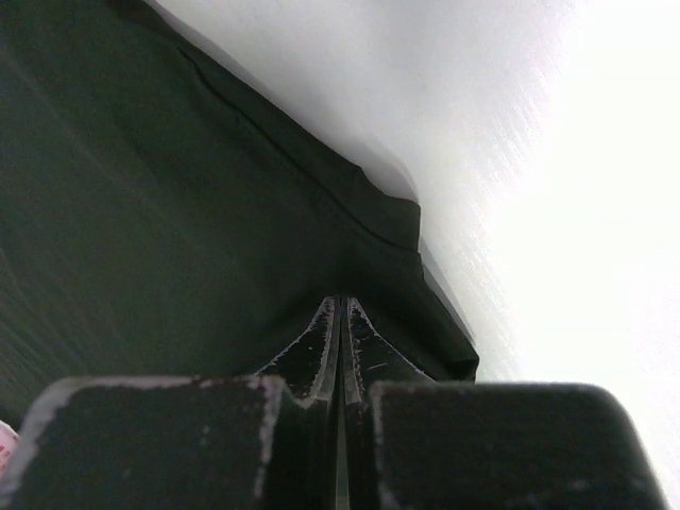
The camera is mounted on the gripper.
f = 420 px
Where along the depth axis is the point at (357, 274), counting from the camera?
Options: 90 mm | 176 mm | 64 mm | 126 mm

176 mm

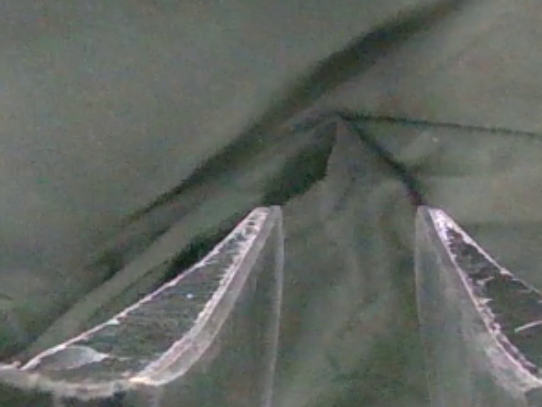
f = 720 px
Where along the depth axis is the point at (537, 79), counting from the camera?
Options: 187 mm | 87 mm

187 mm

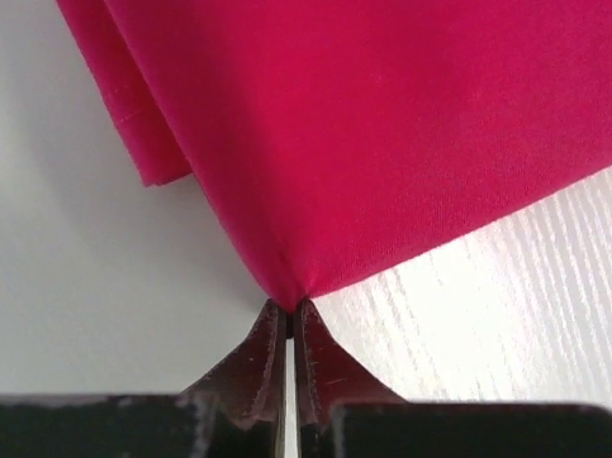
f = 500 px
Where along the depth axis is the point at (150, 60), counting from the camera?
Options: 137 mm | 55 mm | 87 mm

137 mm

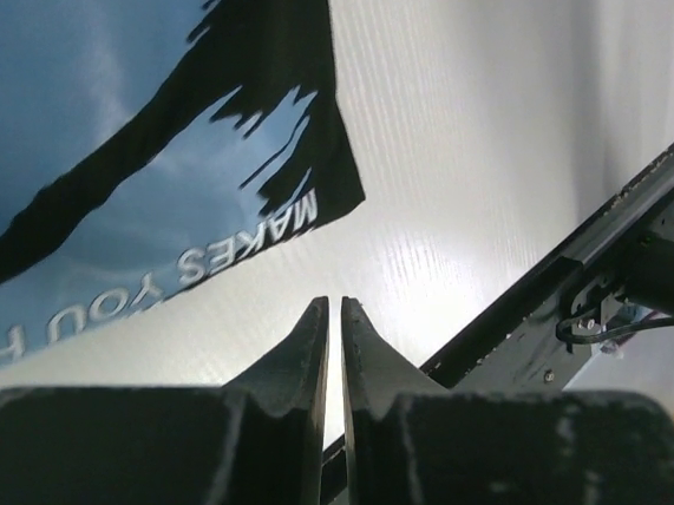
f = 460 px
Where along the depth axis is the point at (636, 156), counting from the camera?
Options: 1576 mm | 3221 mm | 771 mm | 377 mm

377 mm

